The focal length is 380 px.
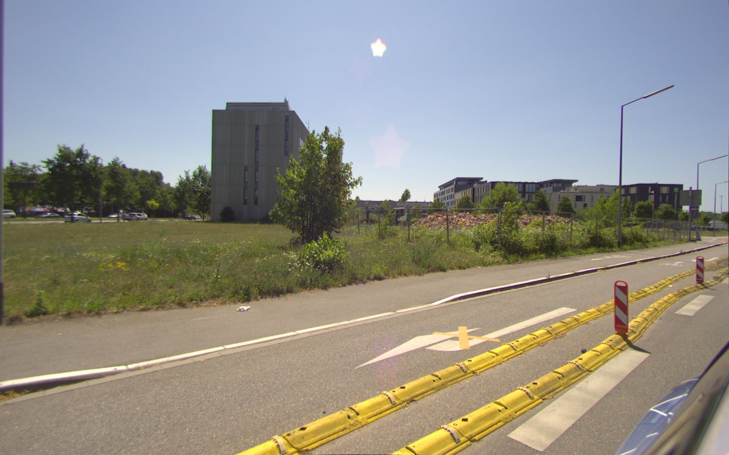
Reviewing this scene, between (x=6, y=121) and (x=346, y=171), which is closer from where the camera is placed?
(x=6, y=121)

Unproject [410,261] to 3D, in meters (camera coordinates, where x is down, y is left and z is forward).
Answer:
(1.09, -1.50, 11.15)

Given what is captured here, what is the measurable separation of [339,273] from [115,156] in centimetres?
6664

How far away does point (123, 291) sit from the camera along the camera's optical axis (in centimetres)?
662

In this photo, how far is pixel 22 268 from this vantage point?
910cm

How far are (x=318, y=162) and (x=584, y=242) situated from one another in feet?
46.9

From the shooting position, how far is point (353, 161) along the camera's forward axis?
17.0 metres

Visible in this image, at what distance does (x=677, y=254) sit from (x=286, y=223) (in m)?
21.6

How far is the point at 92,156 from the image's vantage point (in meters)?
52.6

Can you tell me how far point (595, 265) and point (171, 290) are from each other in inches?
533

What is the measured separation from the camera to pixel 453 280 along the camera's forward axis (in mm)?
9210

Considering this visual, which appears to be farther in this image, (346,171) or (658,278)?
(346,171)

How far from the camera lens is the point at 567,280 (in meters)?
10.2

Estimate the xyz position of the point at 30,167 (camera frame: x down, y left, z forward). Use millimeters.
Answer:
(-10318, 63816, 73015)

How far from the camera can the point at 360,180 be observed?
16407mm

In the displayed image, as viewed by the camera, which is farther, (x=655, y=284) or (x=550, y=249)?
(x=550, y=249)

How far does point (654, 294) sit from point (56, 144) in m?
64.9

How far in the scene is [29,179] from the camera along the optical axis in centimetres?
7300

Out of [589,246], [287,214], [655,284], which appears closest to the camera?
[655,284]

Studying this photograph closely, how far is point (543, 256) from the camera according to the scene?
50.2 ft

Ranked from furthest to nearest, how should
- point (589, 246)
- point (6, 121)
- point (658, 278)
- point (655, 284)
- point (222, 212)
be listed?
point (222, 212) → point (589, 246) → point (658, 278) → point (655, 284) → point (6, 121)

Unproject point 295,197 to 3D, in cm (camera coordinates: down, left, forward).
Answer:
(-108, 283, 1663)

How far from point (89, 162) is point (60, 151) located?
143 inches
